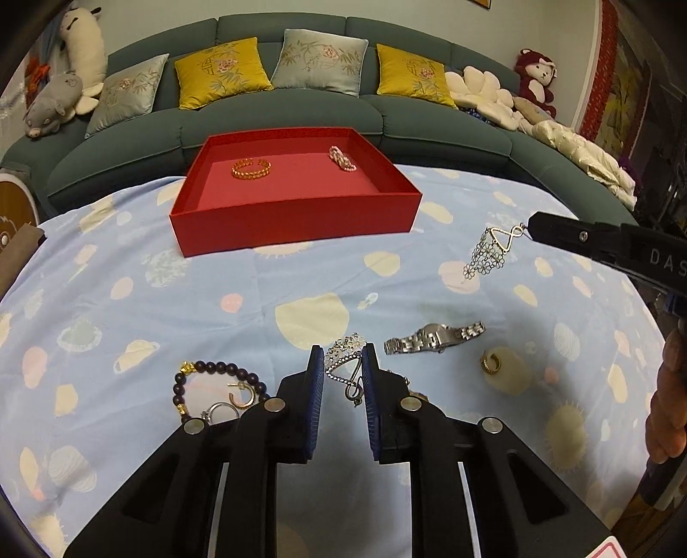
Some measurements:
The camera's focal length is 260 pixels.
Can you measure the spot at pixel 125,249 to the spot at pixel 404,456?
A) 310 millimetres
B) 186 millimetres
-> A
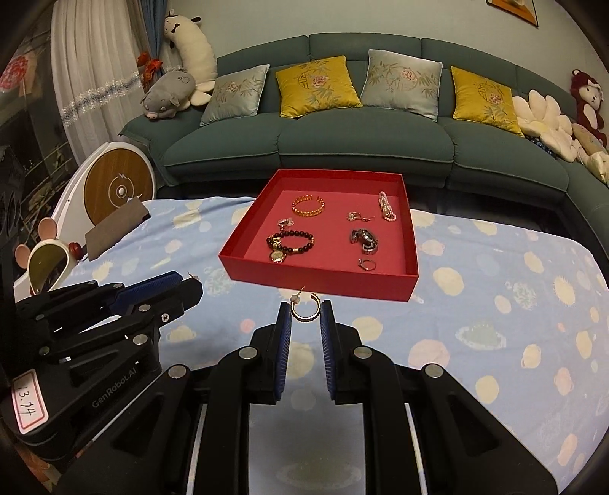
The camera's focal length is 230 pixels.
Can you measure the spot at pixel 192,209 to the spot at pixel 338,435?
A) 475 millimetres
B) 323 millimetres
-> A
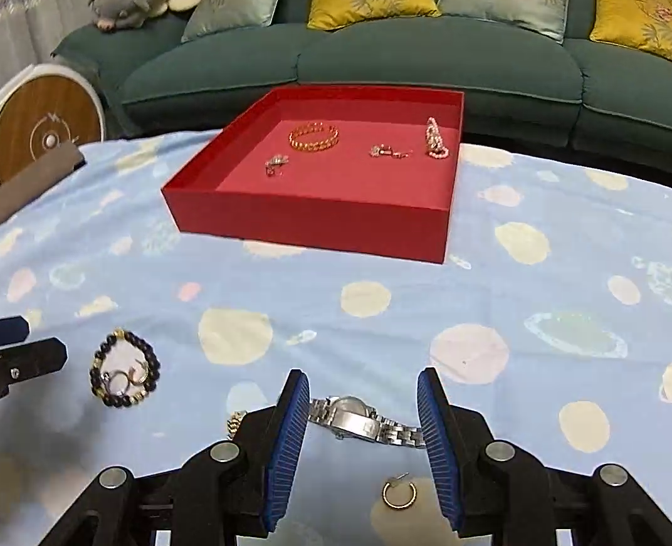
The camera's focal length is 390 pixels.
Can you measure the spot at pixel 632,264 to the spot at pixel 241,33?
A) 2406 millimetres
B) 677 millimetres
C) 1276 millimetres
-> C
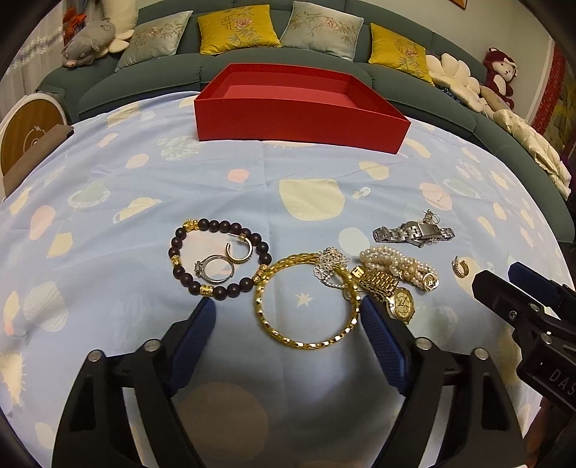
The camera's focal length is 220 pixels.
Can you measure the spot at pixel 367,99 to the spot at pixel 319,383?
A) 377 millimetres
B) 1727 millimetres
C) 807 millimetres
-> A
